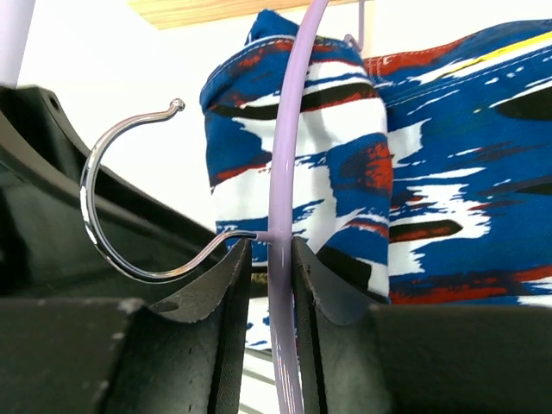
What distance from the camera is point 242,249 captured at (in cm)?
13.3

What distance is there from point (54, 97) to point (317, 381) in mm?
182

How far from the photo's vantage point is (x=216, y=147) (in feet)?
0.812

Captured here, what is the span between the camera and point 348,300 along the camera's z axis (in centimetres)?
8.5

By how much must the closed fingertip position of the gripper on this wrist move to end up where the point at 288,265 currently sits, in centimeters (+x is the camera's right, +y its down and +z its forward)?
(0.7, 0.6, -1.0)

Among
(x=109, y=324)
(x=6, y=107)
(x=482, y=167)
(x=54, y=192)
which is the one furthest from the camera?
(x=482, y=167)

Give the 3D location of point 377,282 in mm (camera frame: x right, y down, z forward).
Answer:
(52, 39, 174)

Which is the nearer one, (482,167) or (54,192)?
(54,192)

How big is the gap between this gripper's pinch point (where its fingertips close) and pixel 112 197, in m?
0.080

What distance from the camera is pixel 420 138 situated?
0.748 ft

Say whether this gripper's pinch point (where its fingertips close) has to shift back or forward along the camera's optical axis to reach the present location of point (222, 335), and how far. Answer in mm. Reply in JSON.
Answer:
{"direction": "back", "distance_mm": 77}

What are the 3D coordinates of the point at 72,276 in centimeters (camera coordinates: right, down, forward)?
(-7.8, 2.7, 12.8)

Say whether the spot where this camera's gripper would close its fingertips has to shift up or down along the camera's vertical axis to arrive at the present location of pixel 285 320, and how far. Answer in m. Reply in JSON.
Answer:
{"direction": "down", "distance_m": 0.028}

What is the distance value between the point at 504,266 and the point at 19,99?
0.865 ft

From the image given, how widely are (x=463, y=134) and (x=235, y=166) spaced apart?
0.151 meters

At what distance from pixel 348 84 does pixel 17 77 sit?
0.700 m

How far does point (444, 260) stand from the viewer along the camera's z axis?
212 mm

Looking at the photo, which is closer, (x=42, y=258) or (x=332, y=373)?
(x=332, y=373)

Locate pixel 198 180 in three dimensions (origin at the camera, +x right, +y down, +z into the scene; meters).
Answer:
(-0.081, -0.027, 0.351)

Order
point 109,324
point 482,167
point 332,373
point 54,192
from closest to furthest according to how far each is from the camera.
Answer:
point 109,324, point 332,373, point 54,192, point 482,167

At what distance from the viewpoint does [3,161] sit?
0.344 ft

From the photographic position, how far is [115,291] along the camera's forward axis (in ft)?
0.437

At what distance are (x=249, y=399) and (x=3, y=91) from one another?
10.78 inches

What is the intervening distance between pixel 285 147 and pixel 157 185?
0.904 ft

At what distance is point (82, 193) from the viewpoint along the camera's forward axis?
0.121 metres

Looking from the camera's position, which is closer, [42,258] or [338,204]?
[42,258]

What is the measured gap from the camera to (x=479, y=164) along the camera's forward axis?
0.207m
